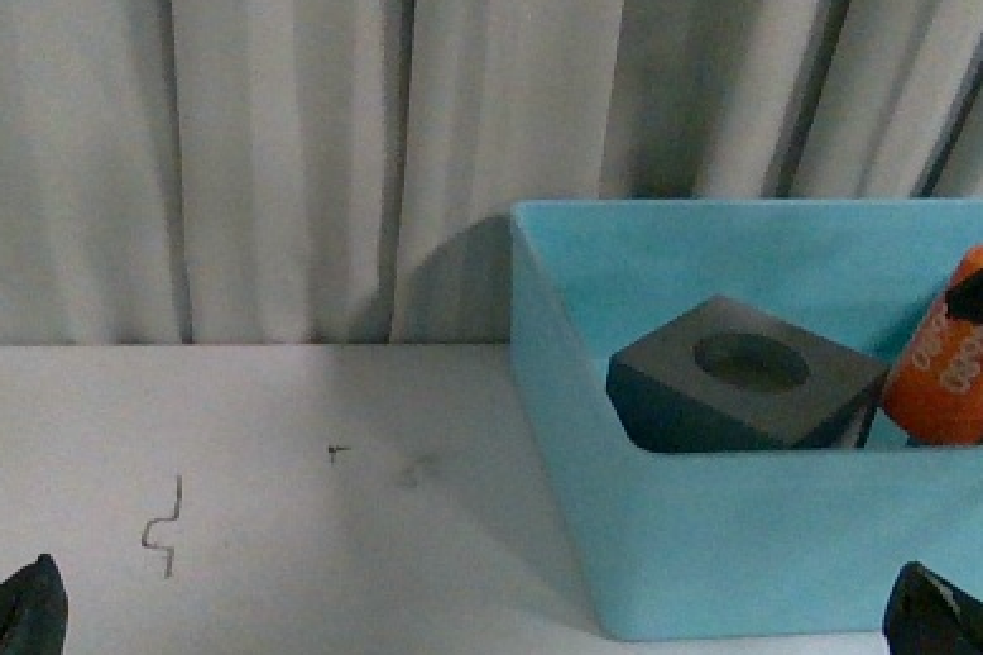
* **the box at (x=769, y=524) left-right relation to gripper:** right
* **fingertips to the box at (x=769, y=524) along approach axis (centimetres):** 21.9
